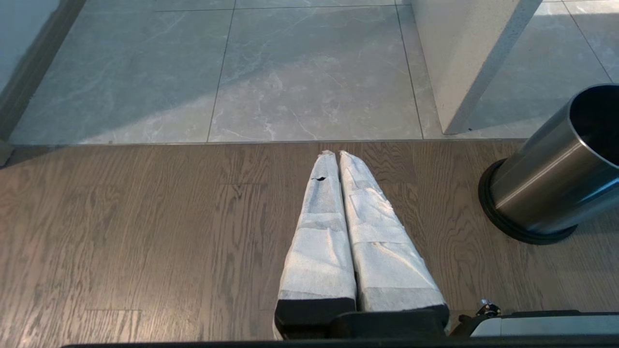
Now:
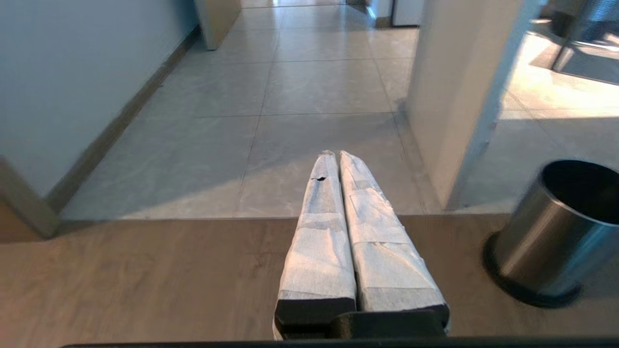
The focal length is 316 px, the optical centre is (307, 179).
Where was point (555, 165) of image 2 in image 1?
[588, 92]
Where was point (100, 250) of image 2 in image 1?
[62, 181]
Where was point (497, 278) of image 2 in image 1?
[492, 212]
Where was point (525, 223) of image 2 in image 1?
[537, 162]
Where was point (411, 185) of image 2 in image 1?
[410, 102]
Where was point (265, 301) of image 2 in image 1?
[246, 237]
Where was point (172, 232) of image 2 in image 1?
[140, 160]
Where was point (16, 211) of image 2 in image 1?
out of view
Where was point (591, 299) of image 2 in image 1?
[585, 235]
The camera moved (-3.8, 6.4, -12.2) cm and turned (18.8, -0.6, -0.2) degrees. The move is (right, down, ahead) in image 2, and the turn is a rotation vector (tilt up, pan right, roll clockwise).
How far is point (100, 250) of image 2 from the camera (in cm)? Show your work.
Match in image 1: (62, 181)
Lens distortion: small
With the camera's turn undone = (62, 181) rotated by (-18.8, 0.6, 0.2) degrees = (53, 287)
Shift in x = 53 − 100 = -47 px
Pixels from centre = 53 − 307 = -254 px
Depth = (focal length × move right − pixels from centre × move ahead) / shift = (316 × (-3.8) − (-254) × (-12.2)) / (-47) = (-1200.8 − 3098.8) / (-47) = -4299.6 / (-47) = 91.5 cm
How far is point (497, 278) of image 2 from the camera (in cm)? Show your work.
Match in image 1: (492, 212)
Lens distortion: small
With the camera's turn undone = (492, 212) rotated by (-18.8, 0.6, 0.2) degrees = (514, 326)
Shift in y = 326 − 278 = 48 px
Pixels from centre = 326 − 179 = 147 px
Depth = (focal length × move down − pixels from centre × move ahead) / shift = (316 × 6.4 − 147 × (-12.2)) / 48 = (2022.4 − (-1793.4)) / 48 = 3815.8 / 48 = 79.5 cm
